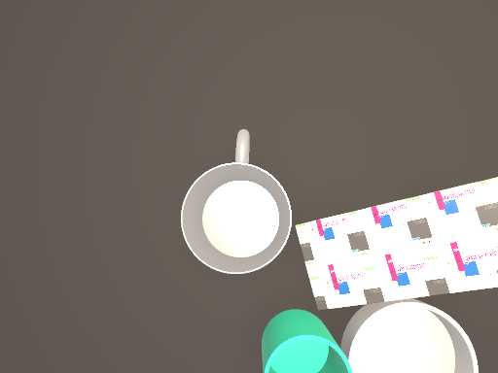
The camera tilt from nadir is 6 degrees.
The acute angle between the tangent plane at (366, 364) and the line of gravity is 90 degrees.
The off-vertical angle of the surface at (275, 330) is 0 degrees.
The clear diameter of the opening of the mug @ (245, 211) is 8.4 cm.
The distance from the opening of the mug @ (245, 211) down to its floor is 8.3 cm.
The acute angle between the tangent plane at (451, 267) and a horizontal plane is 23 degrees.
